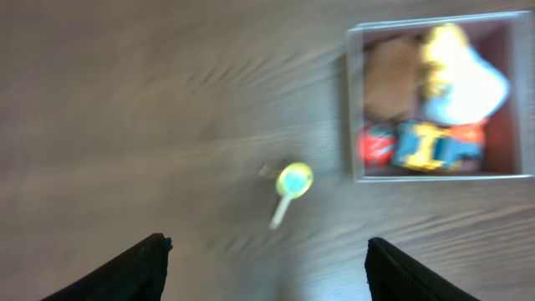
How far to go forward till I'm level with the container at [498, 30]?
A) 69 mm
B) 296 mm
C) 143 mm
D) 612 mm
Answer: B) 296 mm
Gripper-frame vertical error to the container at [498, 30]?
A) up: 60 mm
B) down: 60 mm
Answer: A) up: 60 mm
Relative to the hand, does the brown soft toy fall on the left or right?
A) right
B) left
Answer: A) right
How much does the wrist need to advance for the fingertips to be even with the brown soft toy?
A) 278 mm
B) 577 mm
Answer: A) 278 mm
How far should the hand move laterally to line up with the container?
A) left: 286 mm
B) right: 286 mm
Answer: B) right: 286 mm
